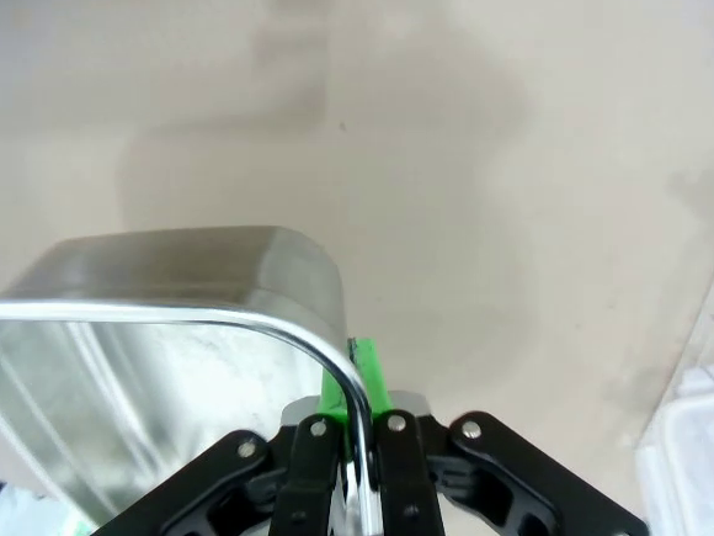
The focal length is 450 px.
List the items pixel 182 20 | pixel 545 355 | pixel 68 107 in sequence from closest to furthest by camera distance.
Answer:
pixel 182 20, pixel 68 107, pixel 545 355

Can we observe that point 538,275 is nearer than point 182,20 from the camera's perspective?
No

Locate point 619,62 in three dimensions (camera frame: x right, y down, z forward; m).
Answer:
(0.146, -0.116, 0.201)

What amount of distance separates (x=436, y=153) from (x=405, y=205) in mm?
34

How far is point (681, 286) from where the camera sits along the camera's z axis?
0.855 ft

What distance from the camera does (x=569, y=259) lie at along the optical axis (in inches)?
10.05

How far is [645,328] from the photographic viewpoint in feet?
0.905

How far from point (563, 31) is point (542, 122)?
53 millimetres

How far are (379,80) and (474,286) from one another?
133 millimetres

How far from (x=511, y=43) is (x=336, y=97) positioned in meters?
0.096

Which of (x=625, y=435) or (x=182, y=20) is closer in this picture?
(x=182, y=20)

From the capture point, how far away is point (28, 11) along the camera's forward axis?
0.627 feet

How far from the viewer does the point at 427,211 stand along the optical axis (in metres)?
0.246

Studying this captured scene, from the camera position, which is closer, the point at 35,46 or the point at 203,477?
the point at 203,477

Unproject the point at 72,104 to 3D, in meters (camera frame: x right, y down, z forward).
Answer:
(-0.173, -0.100, 0.220)

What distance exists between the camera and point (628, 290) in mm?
263

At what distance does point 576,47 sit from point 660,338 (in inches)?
8.62

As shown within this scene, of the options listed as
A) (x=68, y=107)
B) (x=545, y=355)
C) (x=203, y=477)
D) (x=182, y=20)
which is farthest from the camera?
(x=545, y=355)

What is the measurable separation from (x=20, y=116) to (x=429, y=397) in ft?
1.124

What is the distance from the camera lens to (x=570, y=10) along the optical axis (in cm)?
19.1

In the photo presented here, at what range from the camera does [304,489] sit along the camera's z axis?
0.084 m

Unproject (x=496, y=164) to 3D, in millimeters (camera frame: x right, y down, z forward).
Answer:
(76, -57, 232)

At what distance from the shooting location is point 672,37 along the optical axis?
0.189 metres
